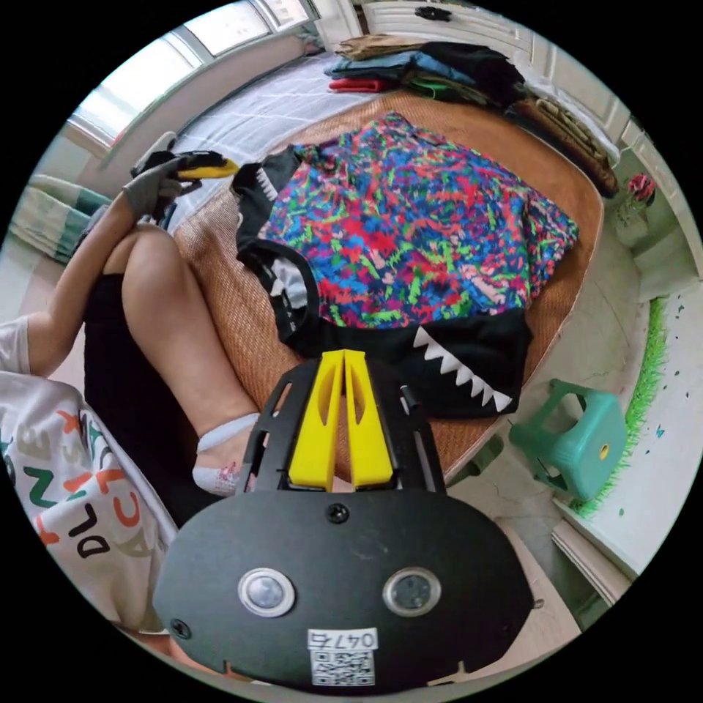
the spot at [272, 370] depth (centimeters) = 36.4
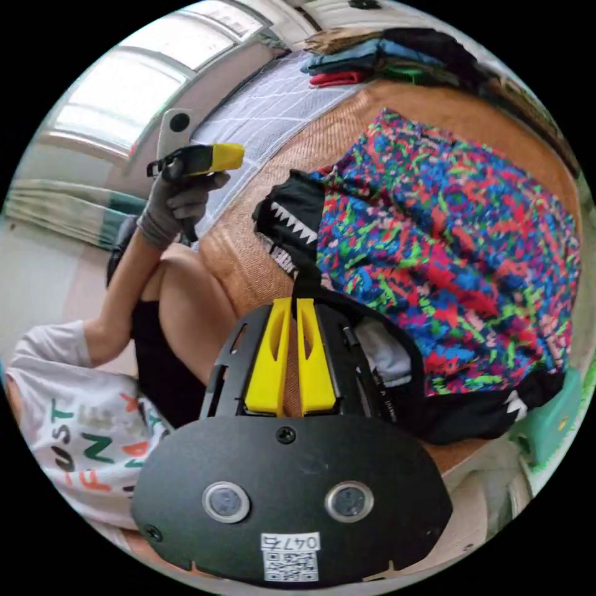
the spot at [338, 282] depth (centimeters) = 26.4
